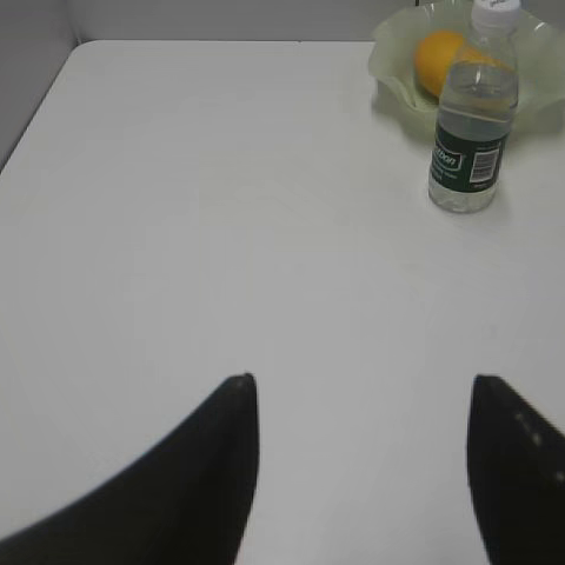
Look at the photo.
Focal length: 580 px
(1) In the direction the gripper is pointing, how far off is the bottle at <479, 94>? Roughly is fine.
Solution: Around 34 cm to go.
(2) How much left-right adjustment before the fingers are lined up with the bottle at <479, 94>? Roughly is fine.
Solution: It comes to 9 cm right.
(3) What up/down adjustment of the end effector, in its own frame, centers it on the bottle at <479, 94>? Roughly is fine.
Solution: That's 4 cm up, gripper frame.
